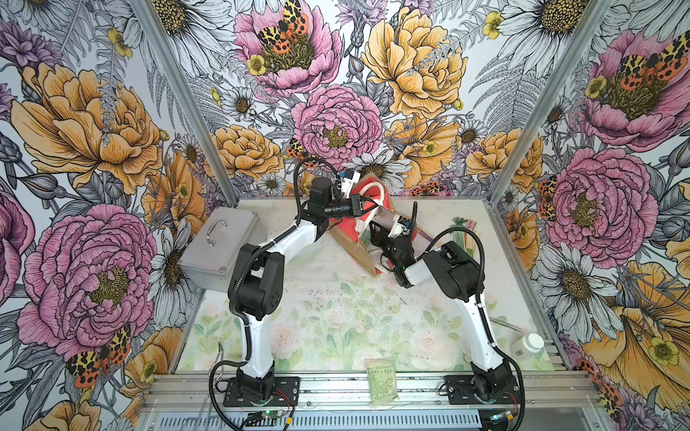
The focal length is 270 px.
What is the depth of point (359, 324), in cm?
87.4
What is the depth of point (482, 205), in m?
1.222
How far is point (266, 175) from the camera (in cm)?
117.7
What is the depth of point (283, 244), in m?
0.598
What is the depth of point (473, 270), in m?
0.634
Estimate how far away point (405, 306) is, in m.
0.917
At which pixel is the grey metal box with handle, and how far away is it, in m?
(231, 230), 0.924 m
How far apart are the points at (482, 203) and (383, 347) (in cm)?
78.7
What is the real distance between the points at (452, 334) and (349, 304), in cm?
33.7
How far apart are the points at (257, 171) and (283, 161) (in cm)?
13.2
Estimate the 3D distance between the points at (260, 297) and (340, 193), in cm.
39.7
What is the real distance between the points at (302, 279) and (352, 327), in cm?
24.9
